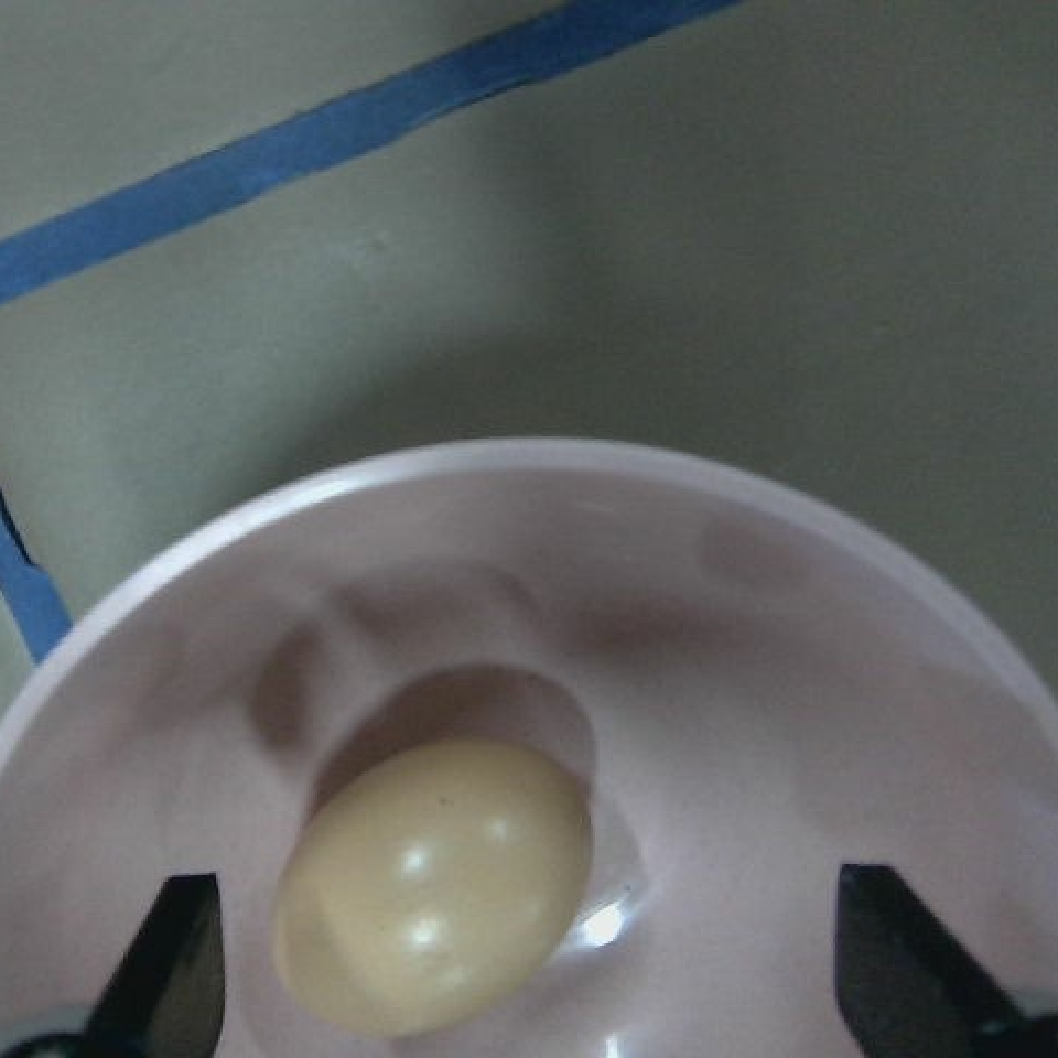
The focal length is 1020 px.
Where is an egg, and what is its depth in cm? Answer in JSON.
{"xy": [433, 882], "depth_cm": 15.9}
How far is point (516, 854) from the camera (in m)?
0.161
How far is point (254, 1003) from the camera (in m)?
0.182
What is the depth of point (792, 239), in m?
0.176
